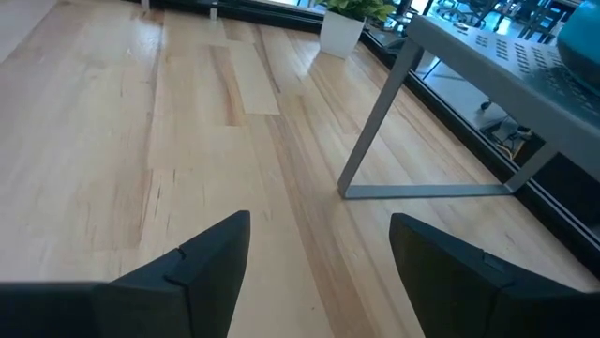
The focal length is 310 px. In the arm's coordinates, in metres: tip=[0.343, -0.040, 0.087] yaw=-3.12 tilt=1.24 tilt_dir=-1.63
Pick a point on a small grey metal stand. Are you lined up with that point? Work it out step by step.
Small grey metal stand: pixel (513, 67)
Where the gripper would land if lowered vertically: below the image
Gap right in the image ≈ 0.076 m
Gap up in the image ≈ 0.064 m
Image right, in the arm's axes = (cos(yaw), sin(yaw)) = (cos(-3.12), sin(-3.12)) = (-1.000, -0.022)
Image up, in the arm's axes = (-sin(yaw), cos(yaw)) = (0.022, -1.000)
Move = gap right × image right + gap up × image up = 0.076 × (-1.000, -0.022) + 0.064 × (0.022, -1.000) = (-0.075, -0.066) m
Target = tip + move = (0.343, -0.040) + (-0.075, -0.066) = (0.268, -0.106) m
Distance to move = √((-0.075)² + (-0.066)²) = 0.100 m
Lined up (within 0.02 m)? 0.100 ≥ 0.02, so no
